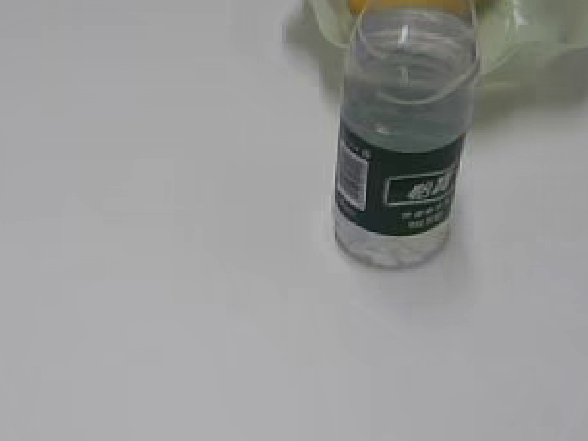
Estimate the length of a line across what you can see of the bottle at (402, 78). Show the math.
Real size ≈ 5.5 cm
Edges: (344, 73), (473, 85)
Apparent size = √((473 − 344)² + (85 − 73)²) = 130 px
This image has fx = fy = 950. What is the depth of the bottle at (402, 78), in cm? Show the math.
Depth = focal length × real size / apparent size = 950 × 5.5 / 130 = 40.2 cm
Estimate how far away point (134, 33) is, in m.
0.607
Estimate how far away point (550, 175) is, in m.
0.522
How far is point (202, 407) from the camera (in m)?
0.419
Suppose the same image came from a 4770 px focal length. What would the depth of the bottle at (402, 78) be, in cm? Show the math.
Depth = focal length × real size / apparent size = 4770 × 5.5 / 130 = 201.8 cm
